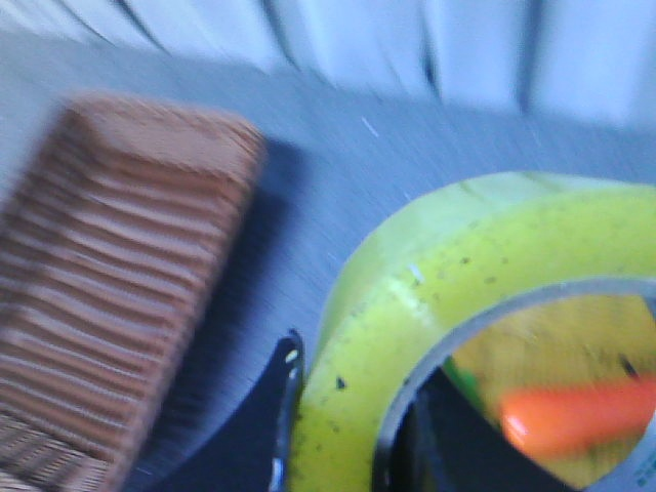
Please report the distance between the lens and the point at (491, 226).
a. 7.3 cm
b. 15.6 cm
a.
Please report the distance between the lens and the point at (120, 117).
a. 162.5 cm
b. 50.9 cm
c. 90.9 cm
b.
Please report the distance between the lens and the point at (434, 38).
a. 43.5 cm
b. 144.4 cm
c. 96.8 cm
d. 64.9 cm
a.
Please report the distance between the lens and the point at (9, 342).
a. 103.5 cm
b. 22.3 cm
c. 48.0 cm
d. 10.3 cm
c.
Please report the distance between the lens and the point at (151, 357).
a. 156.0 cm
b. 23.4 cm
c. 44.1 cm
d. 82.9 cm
c.
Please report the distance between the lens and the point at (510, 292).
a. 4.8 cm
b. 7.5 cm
b.
